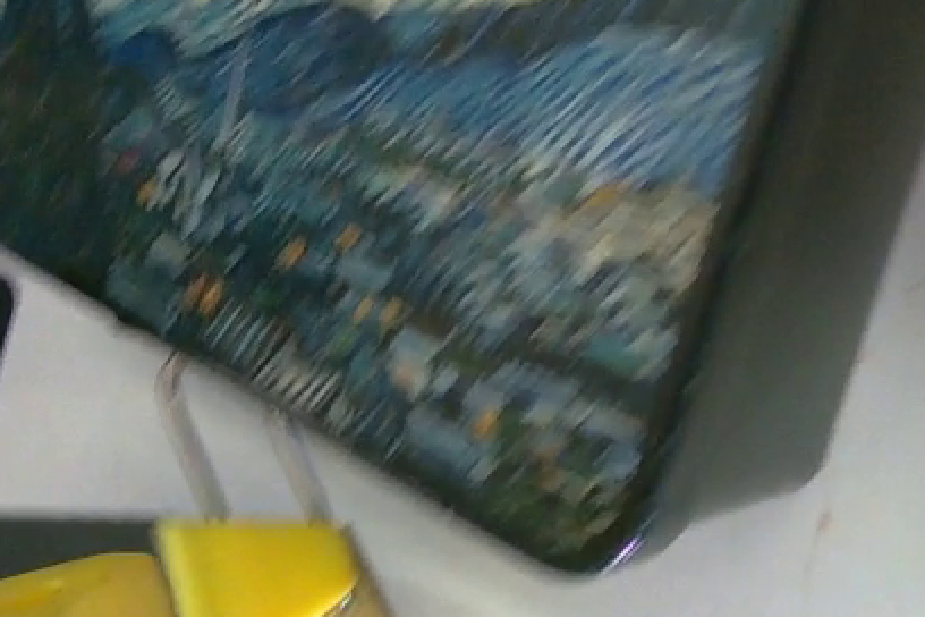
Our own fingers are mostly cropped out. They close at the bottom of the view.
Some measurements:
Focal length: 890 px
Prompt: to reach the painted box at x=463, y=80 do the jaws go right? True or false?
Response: false

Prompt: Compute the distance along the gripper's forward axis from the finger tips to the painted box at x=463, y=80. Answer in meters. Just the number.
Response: 0.064

